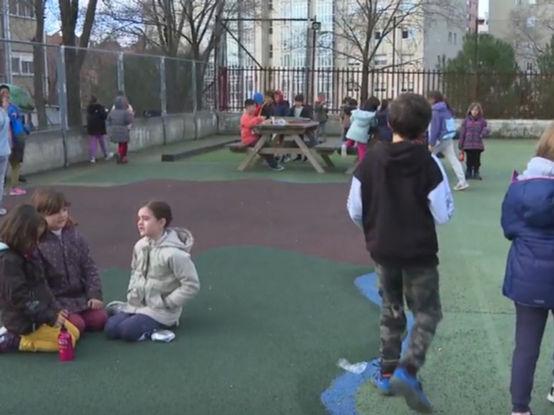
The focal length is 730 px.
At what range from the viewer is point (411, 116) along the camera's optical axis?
11.8ft

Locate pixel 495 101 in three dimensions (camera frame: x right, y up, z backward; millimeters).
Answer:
(7052, 3431, -23745)

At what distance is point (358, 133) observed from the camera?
12.6 m

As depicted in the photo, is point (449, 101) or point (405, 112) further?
point (449, 101)

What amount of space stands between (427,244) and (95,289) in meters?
2.31

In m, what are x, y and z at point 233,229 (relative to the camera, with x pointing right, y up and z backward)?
(-0.50, -0.25, -8.34)

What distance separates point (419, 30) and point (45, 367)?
162 feet

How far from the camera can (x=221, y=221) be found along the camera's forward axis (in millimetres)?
8824

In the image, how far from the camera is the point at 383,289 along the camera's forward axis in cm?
386

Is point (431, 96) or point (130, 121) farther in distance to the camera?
point (130, 121)

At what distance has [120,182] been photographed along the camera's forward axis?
1225 cm

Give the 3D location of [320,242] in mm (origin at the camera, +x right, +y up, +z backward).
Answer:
(461, -371, -7724)

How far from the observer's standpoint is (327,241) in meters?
7.77

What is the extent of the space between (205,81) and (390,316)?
20.6m

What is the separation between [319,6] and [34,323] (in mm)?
70362

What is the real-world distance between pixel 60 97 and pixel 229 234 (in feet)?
25.3

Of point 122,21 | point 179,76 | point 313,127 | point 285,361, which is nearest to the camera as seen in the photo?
point 285,361

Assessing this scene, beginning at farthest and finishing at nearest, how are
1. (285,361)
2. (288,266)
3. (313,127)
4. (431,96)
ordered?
1. (313,127)
2. (431,96)
3. (288,266)
4. (285,361)

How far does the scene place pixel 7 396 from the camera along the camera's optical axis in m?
3.82

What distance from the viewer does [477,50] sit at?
99.3ft

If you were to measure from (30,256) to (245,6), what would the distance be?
105ft

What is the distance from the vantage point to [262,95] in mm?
20453

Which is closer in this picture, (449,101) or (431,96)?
(431,96)
